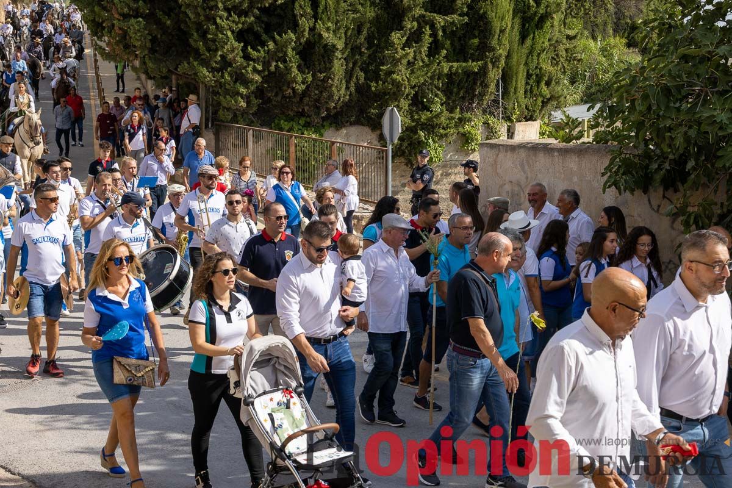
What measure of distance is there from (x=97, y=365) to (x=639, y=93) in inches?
229

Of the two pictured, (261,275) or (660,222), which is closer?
(261,275)

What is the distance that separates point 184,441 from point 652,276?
4488 millimetres

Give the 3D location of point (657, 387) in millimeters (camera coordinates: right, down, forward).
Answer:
(1667, 822, 4988)

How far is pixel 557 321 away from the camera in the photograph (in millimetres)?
8648

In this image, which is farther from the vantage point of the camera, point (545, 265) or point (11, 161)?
point (11, 161)

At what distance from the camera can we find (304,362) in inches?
268

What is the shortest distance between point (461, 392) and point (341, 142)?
1342cm

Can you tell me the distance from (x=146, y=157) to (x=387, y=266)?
29.4 ft

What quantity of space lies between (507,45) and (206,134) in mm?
8635

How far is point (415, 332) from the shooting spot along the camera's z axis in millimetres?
8836

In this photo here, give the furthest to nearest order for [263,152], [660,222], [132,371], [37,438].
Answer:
[263,152] → [660,222] → [37,438] → [132,371]

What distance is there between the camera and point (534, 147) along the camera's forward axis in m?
11.3

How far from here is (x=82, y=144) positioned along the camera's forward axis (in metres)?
26.0

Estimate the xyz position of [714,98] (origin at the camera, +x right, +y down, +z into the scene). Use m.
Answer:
(3.24, -1.35, 8.09)

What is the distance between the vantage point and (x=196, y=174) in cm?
1583

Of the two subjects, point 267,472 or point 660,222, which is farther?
point 660,222

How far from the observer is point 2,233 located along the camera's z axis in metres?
11.4

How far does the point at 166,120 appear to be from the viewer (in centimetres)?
2256

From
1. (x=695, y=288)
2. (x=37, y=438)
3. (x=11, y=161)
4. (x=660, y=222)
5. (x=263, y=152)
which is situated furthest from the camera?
(x=263, y=152)

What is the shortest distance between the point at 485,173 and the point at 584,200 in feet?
6.60

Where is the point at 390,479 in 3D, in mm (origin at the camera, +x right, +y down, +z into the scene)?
(190, 1855, 6875)

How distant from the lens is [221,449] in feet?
24.1
